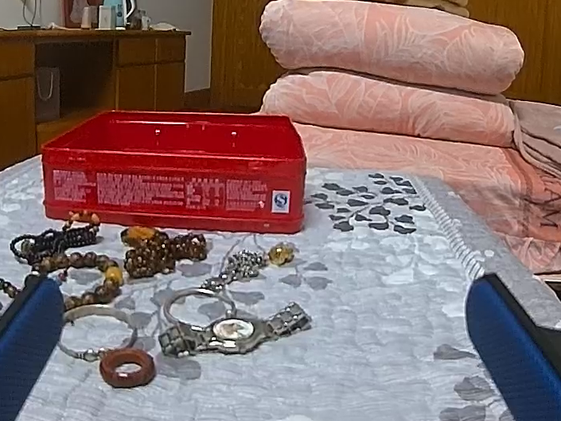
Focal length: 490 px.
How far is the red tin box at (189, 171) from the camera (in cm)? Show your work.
Real size ~ 24.0 cm
Endpoints: (42, 166), (306, 175)
Size in pixels = sqrt((306 - 42)**2 + (175 - 166)**2) = 264 px
Depth = focal length * real size / size in pixels = 490 * 24.0 / 264 = 44.5 cm
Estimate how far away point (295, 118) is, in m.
1.203
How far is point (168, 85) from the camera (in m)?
3.009
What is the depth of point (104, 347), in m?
0.250
